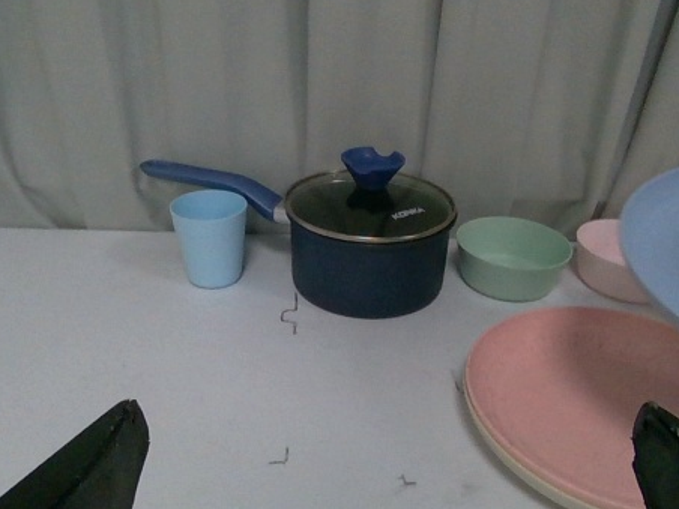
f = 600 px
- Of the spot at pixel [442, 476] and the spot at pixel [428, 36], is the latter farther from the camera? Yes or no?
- Yes.
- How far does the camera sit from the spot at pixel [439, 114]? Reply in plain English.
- Its depth is about 63.0 cm.
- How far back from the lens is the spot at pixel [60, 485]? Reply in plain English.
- It's roughly 7.5 cm from the lens.
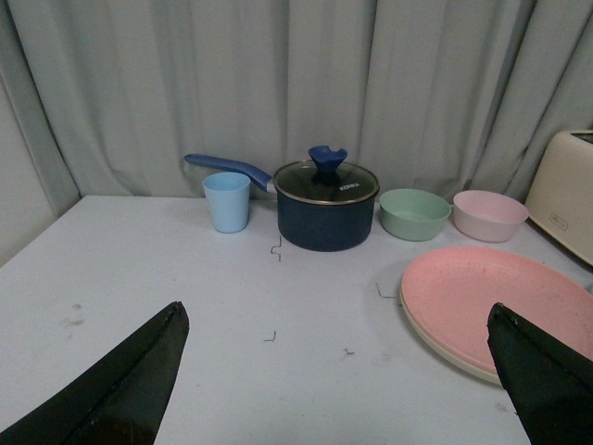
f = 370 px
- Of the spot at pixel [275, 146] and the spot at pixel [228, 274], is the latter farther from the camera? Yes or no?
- No.
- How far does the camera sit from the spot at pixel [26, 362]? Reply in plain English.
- Its depth is about 39.5 cm.
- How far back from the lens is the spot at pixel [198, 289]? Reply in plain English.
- It's roughly 50.0 cm from the lens.
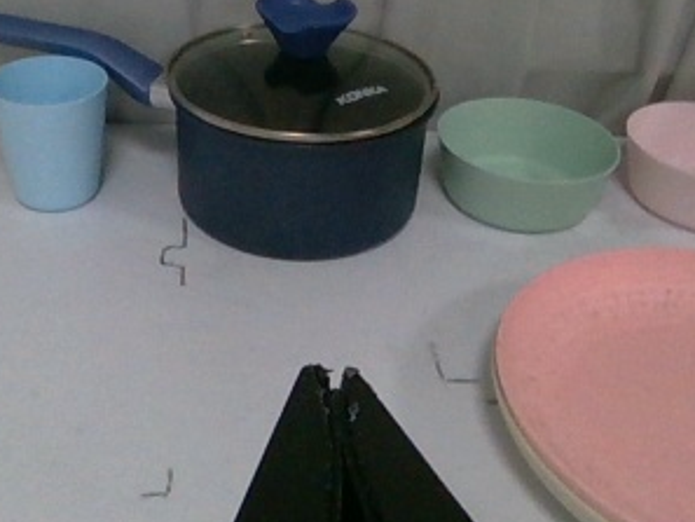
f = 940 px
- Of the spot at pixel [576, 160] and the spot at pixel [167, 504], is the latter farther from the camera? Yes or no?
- No.
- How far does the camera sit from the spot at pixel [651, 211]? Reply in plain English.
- Its depth is about 66.0 cm.
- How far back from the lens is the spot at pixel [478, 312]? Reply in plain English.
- It's roughly 55.1 cm from the lens.
